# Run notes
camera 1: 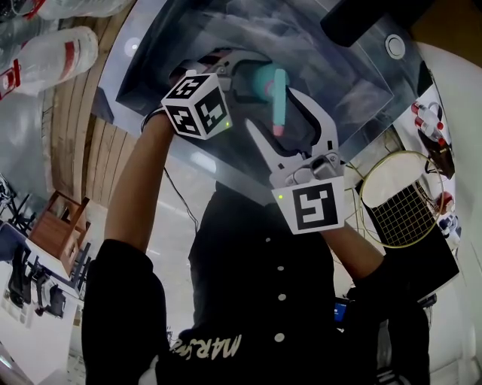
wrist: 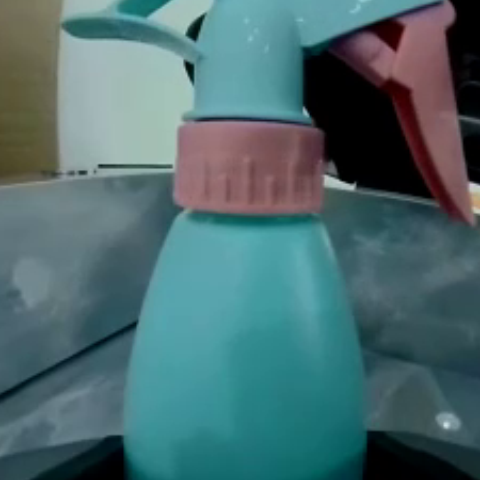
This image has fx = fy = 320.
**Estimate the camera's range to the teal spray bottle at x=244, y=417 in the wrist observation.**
about 5.8 centimeters

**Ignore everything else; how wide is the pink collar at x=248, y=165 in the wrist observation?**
about 1.8 centimeters

